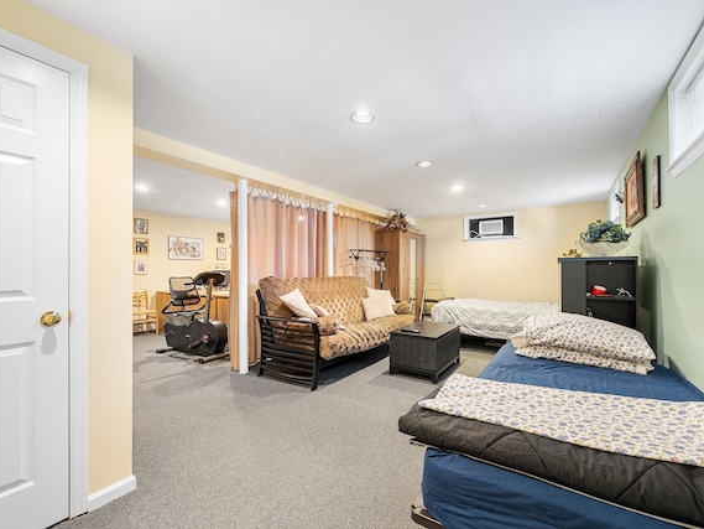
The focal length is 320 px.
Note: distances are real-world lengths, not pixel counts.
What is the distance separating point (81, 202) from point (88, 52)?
0.79m

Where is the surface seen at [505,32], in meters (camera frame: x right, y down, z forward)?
(0.78, -1.18, 1.58)

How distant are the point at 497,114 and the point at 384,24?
50.9 inches

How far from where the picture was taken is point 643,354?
1.85 metres

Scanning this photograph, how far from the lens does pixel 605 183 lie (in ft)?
13.9

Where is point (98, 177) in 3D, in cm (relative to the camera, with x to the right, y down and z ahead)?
(-131, -45, 174)

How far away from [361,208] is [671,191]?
423 cm

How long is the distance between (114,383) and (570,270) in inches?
132

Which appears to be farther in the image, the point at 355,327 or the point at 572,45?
the point at 355,327

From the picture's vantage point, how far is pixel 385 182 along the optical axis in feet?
14.6

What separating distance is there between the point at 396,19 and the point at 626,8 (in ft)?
3.45

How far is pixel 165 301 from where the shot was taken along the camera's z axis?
6460mm

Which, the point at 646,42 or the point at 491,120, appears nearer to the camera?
the point at 646,42

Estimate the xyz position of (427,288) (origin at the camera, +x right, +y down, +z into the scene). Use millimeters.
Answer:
(1730, 533, 7162)

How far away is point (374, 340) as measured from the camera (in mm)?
3858

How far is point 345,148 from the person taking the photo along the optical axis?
319 centimetres

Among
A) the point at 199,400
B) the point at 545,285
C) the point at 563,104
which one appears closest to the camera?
the point at 563,104

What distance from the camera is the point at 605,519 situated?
0.81 meters

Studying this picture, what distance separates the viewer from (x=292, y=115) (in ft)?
8.37

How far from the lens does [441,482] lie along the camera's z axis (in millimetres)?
1063

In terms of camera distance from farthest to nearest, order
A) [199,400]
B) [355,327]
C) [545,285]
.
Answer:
[545,285] → [355,327] → [199,400]

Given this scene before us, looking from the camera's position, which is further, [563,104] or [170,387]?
[170,387]

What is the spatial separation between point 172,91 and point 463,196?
419cm
